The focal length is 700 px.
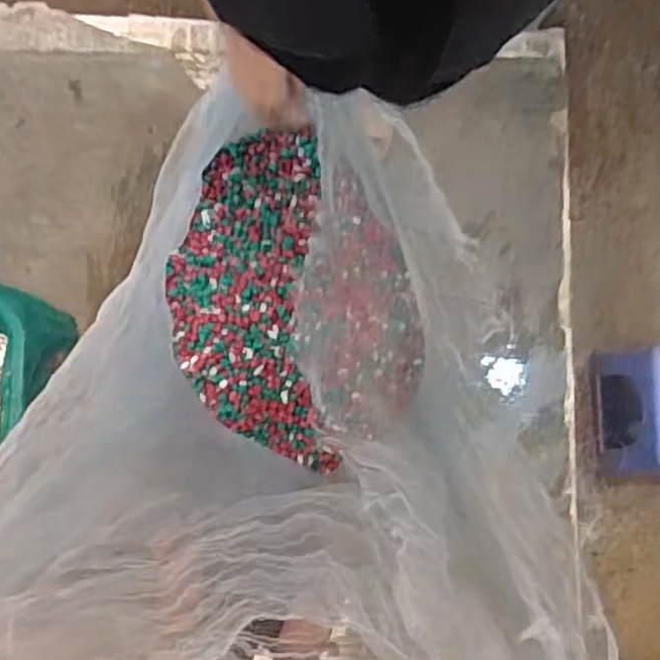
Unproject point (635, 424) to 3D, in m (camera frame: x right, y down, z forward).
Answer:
(0.570, 0.189, 1.295)

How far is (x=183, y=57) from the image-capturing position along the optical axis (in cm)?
133.0

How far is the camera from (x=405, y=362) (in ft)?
3.94

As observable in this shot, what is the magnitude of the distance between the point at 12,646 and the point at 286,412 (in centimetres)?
73.0

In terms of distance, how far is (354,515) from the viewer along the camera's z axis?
2.370ft

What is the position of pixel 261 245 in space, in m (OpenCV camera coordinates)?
(-0.111, -0.120, 1.189)

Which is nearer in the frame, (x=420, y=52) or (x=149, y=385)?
(x=420, y=52)

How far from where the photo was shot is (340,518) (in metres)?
0.71

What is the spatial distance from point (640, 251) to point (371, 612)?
1160mm

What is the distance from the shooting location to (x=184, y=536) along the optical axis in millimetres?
672

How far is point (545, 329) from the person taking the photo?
1319mm

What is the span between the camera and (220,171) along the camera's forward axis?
1.23 metres

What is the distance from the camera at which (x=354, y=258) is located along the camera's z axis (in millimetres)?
1201

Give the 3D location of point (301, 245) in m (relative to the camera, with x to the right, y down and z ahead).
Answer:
(-0.047, -0.119, 1.178)

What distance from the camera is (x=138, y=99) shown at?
4.260 feet

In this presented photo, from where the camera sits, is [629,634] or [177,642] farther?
[629,634]

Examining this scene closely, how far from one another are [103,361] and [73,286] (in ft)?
1.69

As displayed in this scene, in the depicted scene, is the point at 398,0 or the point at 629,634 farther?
the point at 629,634

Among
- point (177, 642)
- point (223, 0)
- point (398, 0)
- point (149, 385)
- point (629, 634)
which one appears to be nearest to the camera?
point (398, 0)

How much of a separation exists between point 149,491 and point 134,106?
73.7cm

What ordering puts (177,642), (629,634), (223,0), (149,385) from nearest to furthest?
(223,0) < (177,642) < (149,385) < (629,634)

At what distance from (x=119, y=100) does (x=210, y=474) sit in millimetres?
703

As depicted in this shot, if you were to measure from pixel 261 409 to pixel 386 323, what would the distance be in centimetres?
25.4
